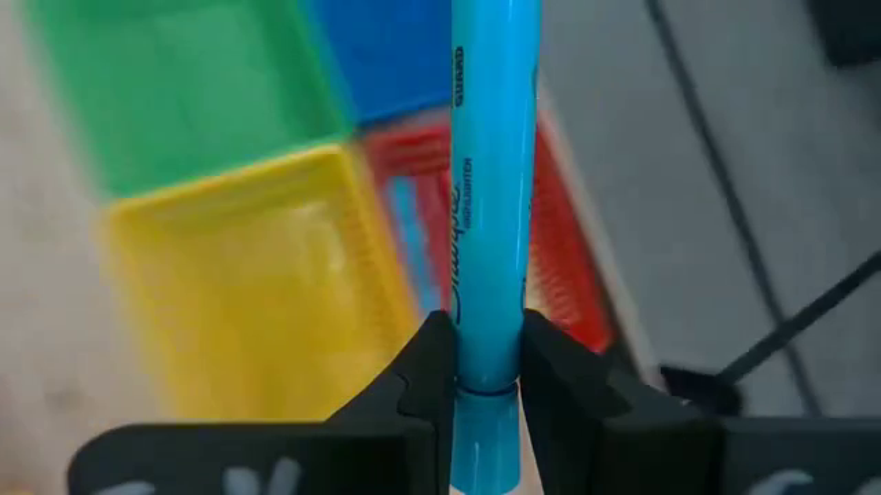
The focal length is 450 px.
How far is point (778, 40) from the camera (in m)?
1.691
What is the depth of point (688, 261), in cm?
140.0
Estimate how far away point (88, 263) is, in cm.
22.8
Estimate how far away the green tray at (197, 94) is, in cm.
23.9
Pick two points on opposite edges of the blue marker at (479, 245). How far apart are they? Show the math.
Real size ≈ 1.5 cm
Opposite edges: (451, 245), (527, 247)
Apparent size = √((527 − 451)² + (247 − 245)²) = 76 px
